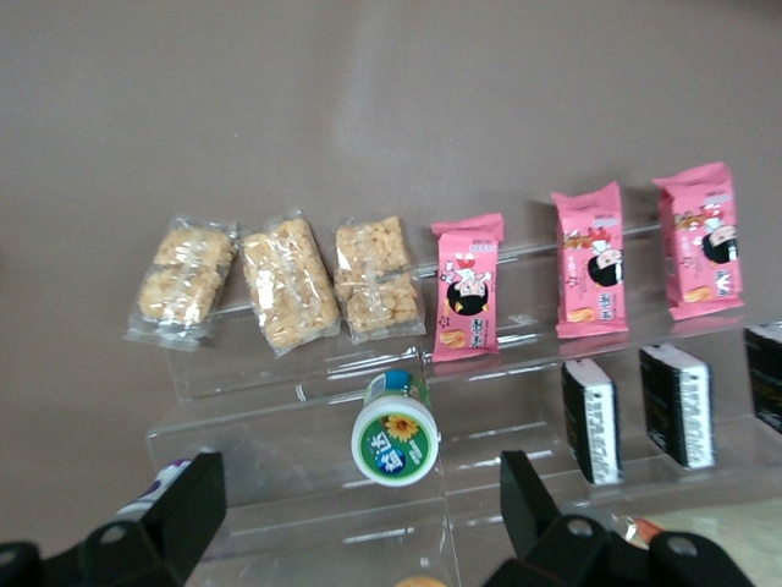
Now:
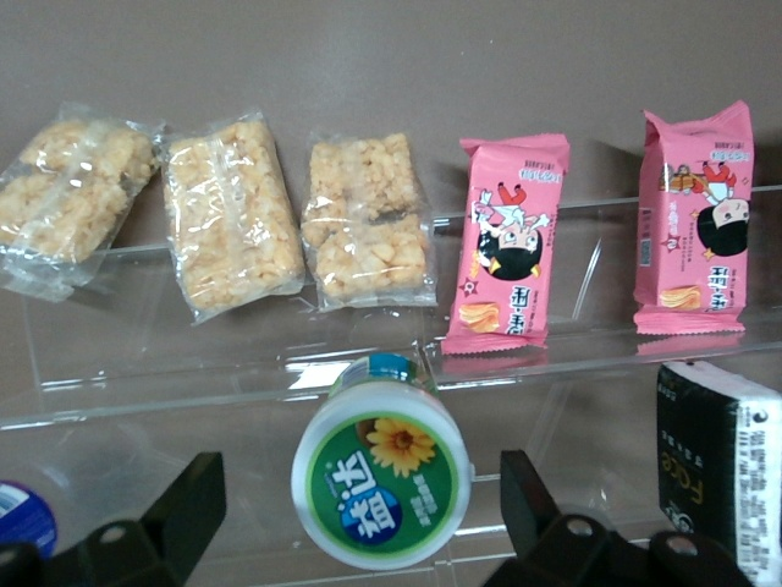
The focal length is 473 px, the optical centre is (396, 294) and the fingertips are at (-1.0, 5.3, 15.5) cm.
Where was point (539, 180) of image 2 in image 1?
[482, 251]
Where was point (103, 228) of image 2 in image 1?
[209, 299]
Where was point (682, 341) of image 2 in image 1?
[588, 341]
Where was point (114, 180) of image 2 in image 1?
[212, 269]
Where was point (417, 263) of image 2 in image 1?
[411, 309]
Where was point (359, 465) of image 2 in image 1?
[382, 438]
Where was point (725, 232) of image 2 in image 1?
[606, 272]
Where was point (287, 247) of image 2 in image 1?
[328, 305]
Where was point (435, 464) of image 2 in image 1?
[419, 434]
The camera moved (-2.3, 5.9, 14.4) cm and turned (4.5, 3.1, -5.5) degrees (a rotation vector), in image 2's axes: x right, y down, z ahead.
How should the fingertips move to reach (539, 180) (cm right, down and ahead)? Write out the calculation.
In image 1: (482, 251)
Lens distortion: small
Corrected for the turn = (482, 251) rotated by (-4.5, -3.1, 5.5) degrees = (457, 296)
Shift in y = 296 - 180 = 116 px
Pixels from centre = 296 - 294 = 2 px
Depth = (focal length * move down - pixels from centre * move ahead) / shift = (473 * 5.9 - 2 * 14.4) / 116 = (2790.7 - 28.8) / 116 = 2761.9 / 116 = 23.8 cm
Right of the camera = (x - centre x) * depth / focal length = (539 - 396) * 23.8 / 473 = 7.2 cm
Down from the camera = (y - centre y) * depth / focal length = (180 - 294) * 23.8 / 473 = -5.7 cm
From the fingertips = (right, down, depth) - fingertips = (7.2, -5.7, 23.8) - (-1.0, 5.3, 15.5) = (8.2, -11.0, 8.3) cm
Between the fingers? no
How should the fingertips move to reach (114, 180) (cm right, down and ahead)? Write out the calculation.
In image 1: (212, 269)
Lens distortion: small
Corrected for the turn = (212, 269) rotated by (-4.5, -3.1, 5.5) degrees = (184, 287)
Shift in y = 287 - 180 = 107 px
Pixels from centre = 287 - 294 = -7 px
Depth = (focal length * move down - pixels from centre * move ahead) / shift = (473 * 5.9 - (-7) * 14.4) / 107 = (2790.7 - (-100.8)) / 107 = 2891.5 / 107 = 27.0 cm
Right of the camera: about -16.3 cm
Down from the camera: about -6.6 cm
From the fingertips = (right, down, depth) - fingertips = (-16.3, -6.6, 27.0) - (-1.0, 5.3, 15.5) = (-15.3, -11.9, 11.5) cm
Between the fingers? no
